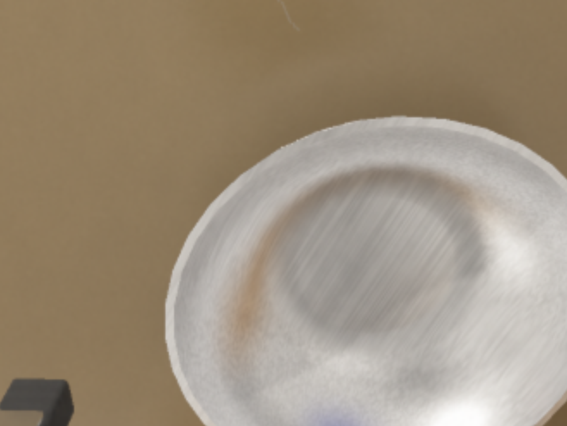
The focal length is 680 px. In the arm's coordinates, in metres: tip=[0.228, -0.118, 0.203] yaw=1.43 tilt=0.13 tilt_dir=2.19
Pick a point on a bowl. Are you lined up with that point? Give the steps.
Bowl: at (386, 304)
Where the gripper would land: (301, 148)
Error right in the image ≈ 0.039 m
Error up in the image ≈ -0.087 m
Image right, in the arm's axes = (cos(yaw), sin(yaw)) = (cos(1.43), sin(1.43)) = (0.140, 0.990)
Image up, in the arm's axes = (-sin(yaw), cos(yaw)) = (-0.990, 0.140)
Move = error right × image right + error up × image up = 0.039 × (0.140, 0.990) + (-0.087) × (-0.990, 0.140) = (0.092, 0.026) m
New position = tip + move = (0.228, -0.118) + (0.092, 0.026) = (0.320, -0.092) m
Distance to move = √(0.092² + 0.026²) = 0.096 m
Lined up (within 0.02 m)? 0.096 ≥ 0.02, so no
